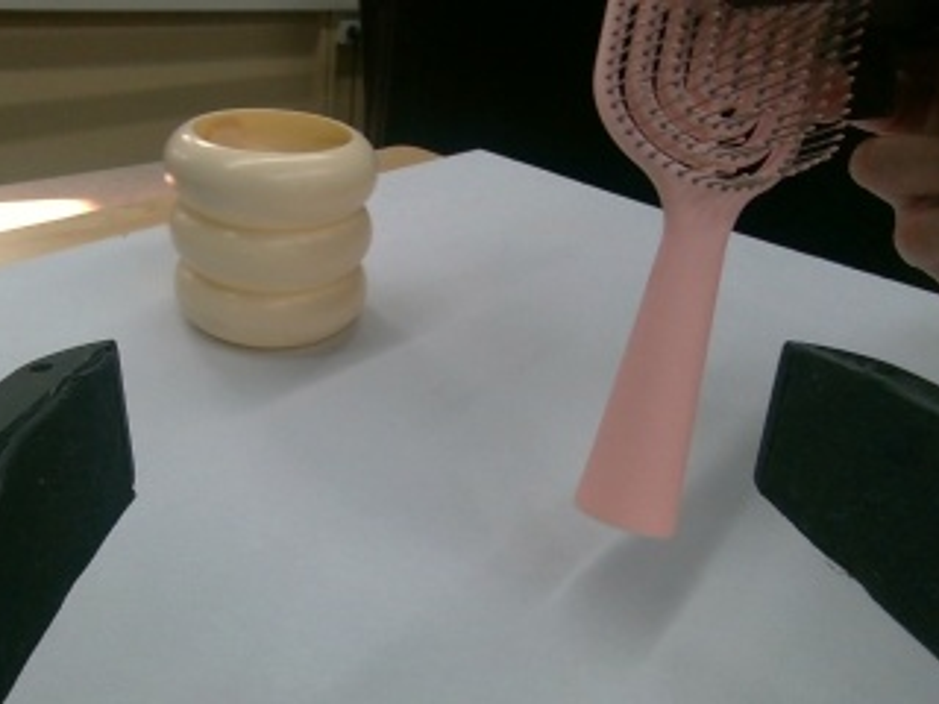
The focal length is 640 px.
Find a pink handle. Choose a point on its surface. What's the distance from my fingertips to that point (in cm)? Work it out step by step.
Where the fingertips would meet: at (432, 364), depth ≈ 11.2 cm
Pink handle: at (632, 476), depth ≈ 19.7 cm
Forward = object depth − fingertip depth = 19.7 − 11.2 = 8.5 cm
Right of the fingertips ≈ 6.9 cm
Down from the fingertips ≈ 3.6 cm
Straight-line distance = √(forward² + right² + down²) = √(8.5² + 6.9² + 3.6²) = 11.5 cm
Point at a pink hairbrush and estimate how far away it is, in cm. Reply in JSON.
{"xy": [723, 71], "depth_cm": 18.9}
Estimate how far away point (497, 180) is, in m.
0.59
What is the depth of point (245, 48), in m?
1.58
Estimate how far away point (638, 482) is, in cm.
19.6
